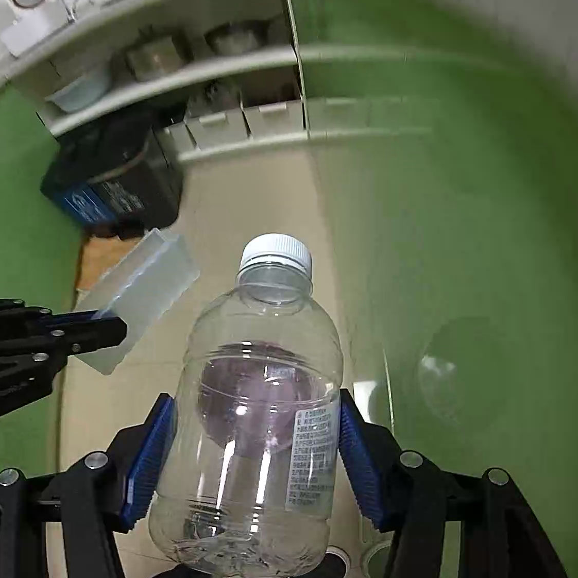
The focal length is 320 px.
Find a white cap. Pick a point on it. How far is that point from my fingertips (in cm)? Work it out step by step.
Where the fingertips would meet: at (253, 407), depth ~ 12.9 cm
White cap: at (272, 248), depth ~ 13.2 cm
Forward = object depth - fingertip depth = 13.2 - 12.9 = 0.3 cm
Right of the fingertips ~ 0.8 cm
Down from the fingertips ~ -6.7 cm
Straight-line distance = sqrt(forward**2 + right**2 + down**2) = sqrt(0.3**2 + 0.8**2 + (-6.7)**2) = 6.8 cm
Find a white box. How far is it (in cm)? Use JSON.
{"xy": [226, 127], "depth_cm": 99.4}
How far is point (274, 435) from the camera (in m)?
0.09
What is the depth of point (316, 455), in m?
0.09
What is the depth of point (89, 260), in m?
1.11
